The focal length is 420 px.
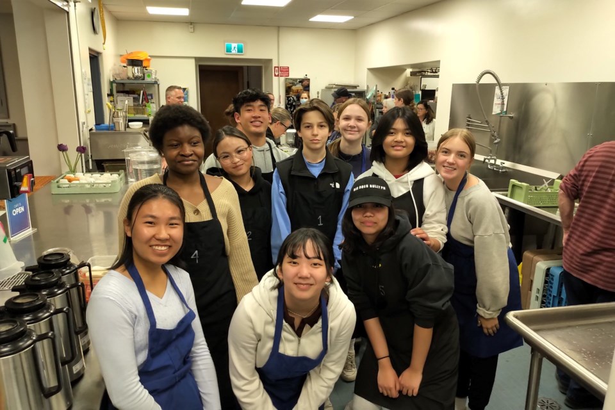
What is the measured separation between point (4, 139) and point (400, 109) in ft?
17.0

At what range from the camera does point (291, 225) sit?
1.86m

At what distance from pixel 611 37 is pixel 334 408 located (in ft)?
10.3

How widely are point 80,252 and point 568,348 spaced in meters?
1.91

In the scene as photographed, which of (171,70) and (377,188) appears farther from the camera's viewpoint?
(171,70)

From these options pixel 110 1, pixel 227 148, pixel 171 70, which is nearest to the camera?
pixel 227 148

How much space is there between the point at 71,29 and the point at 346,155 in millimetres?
3482

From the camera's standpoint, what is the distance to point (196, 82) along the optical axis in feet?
23.7

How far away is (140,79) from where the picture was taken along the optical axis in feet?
18.3

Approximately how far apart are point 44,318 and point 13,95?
5449 millimetres

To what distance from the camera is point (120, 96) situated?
557cm

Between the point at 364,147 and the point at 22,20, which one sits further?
the point at 22,20

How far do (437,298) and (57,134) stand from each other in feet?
14.2

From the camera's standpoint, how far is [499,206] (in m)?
1.63

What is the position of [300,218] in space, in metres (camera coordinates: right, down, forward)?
(-0.03, 0.06, 1.85)

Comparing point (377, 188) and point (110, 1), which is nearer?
point (377, 188)

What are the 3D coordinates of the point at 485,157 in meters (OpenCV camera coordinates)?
(1.76, -0.47, 4.19)

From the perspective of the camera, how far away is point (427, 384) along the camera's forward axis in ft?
4.90

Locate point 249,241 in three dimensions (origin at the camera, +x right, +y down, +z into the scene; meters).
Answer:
(-0.24, 0.15, 1.79)

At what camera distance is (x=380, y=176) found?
1.75m

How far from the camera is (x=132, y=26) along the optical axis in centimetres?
675

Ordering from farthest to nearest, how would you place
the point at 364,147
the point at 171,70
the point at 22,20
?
1. the point at 171,70
2. the point at 22,20
3. the point at 364,147

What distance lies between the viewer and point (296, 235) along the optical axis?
1354 millimetres
